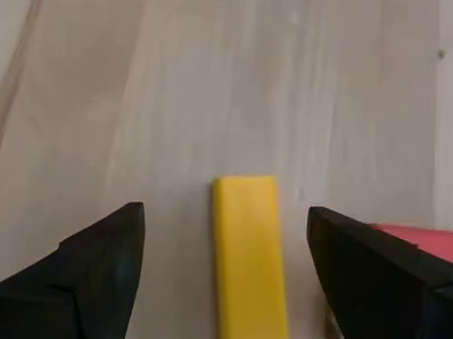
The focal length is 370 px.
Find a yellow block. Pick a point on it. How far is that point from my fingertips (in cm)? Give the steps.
Where the fingertips would meet: pixel (227, 218), depth ~ 10.9 cm
Yellow block: pixel (249, 261), depth ~ 13.7 cm
Ahead = object depth - fingertip depth = 13.7 - 10.9 = 2.8 cm
Right of the fingertips ~ 1.1 cm
Down from the fingertips ~ 2.1 cm
Distance = sqrt(ahead**2 + right**2 + down**2) = sqrt(2.8**2 + 1.1**2 + 2.1**2) = 3.7 cm
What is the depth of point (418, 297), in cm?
6.3
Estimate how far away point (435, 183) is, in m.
0.16
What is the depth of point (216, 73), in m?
0.17
